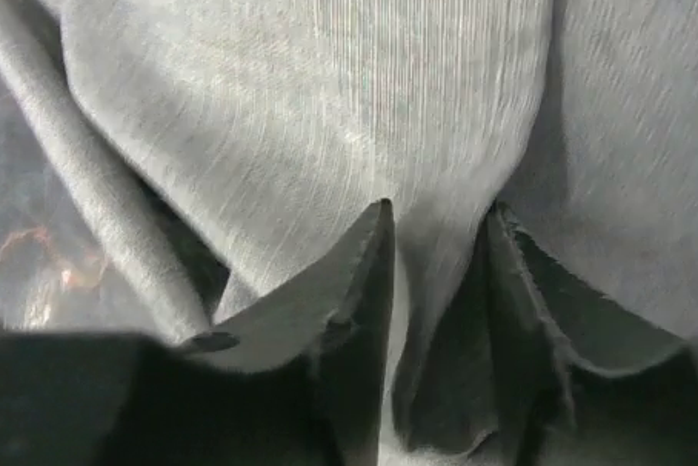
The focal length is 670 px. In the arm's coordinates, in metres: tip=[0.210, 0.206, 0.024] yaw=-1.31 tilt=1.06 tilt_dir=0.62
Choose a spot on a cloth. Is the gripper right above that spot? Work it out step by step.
Cloth: at (686, 6)
Going straight down, the gripper lands at: (454, 214)
Error right in the picture ≈ 0.055 m
Error up in the picture ≈ 0.041 m
Picture right, in the arm's axes = (cos(yaw), sin(yaw)) = (cos(-1.31), sin(-1.31)) = (0.258, -0.966)
Picture up, in the arm's axes = (-sin(yaw), cos(yaw)) = (0.966, 0.258)
Move = error right · picture right + error up · picture up = 0.055 · (0.258, -0.966) + 0.041 · (0.966, 0.258) = (0.054, -0.043) m
New position = tip + move = (0.210, 0.206) + (0.054, -0.043) = (0.264, 0.163) m
Distance to move = √(0.054² + (-0.043)²) = 0.069 m
Lined up (within 0.02 m)? 0.069 ≥ 0.02, so no
